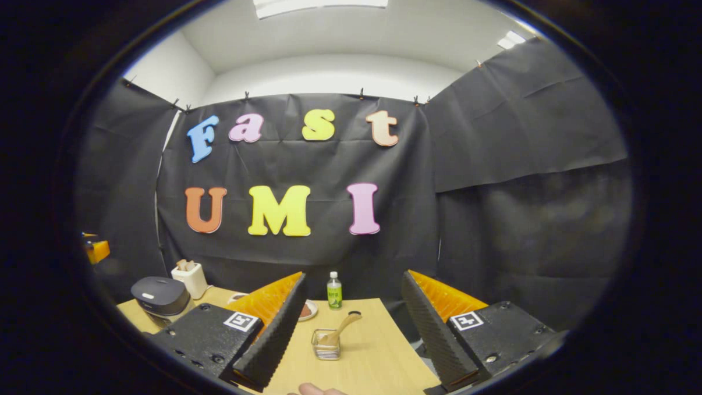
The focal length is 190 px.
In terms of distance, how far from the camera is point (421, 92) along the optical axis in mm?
1191

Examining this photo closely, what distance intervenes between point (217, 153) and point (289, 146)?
0.468 m

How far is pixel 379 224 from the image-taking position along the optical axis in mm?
989

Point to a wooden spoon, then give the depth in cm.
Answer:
(342, 328), 39.7 cm

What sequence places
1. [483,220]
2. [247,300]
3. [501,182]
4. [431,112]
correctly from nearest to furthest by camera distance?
[247,300], [501,182], [483,220], [431,112]

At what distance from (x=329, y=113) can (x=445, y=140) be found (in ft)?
2.354

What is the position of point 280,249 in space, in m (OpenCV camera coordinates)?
(-0.374, 0.312, 0.909)

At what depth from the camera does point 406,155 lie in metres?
1.043

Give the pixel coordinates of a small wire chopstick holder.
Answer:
(326, 350)

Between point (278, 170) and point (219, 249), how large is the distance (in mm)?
625

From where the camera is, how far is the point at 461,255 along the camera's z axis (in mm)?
784

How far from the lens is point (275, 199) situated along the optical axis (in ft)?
3.128

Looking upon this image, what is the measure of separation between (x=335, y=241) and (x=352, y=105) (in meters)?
0.954

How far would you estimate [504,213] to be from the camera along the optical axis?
57.0 centimetres

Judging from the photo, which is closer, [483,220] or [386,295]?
[483,220]

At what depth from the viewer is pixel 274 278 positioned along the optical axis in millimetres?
871

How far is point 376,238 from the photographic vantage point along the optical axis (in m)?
0.987

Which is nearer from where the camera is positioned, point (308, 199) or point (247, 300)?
point (247, 300)

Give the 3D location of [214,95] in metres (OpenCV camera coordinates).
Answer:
(-1.119, -0.960, 1.000)
